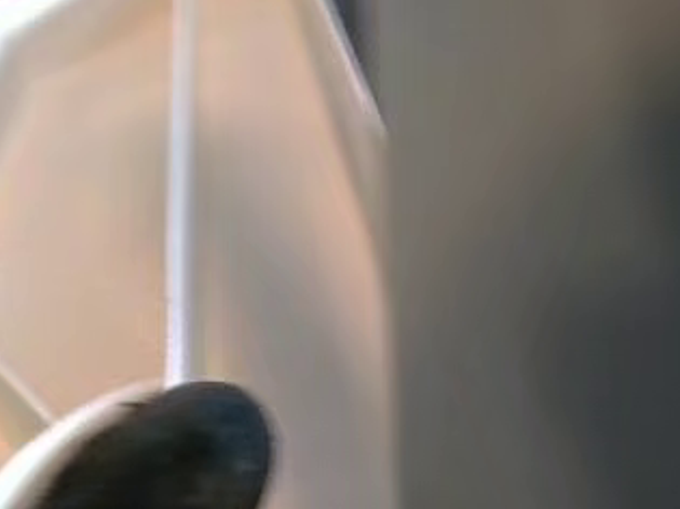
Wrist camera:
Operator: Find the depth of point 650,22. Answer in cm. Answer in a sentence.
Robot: In camera coordinates, point 650,22 has a depth of 7.7 centimeters.
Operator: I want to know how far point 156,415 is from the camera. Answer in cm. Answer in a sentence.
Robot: The depth of point 156,415 is 8.1 centimeters.
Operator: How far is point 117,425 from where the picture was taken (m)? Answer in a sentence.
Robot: The distance from the camera to point 117,425 is 0.087 meters.
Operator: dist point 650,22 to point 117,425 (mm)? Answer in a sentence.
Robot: The actual distance between point 650,22 and point 117,425 is close to 63 millimeters.
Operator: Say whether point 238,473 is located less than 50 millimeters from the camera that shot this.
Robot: No.
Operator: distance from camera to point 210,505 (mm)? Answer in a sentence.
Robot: In this image, the depth of point 210,505 is roughly 77 millimeters.
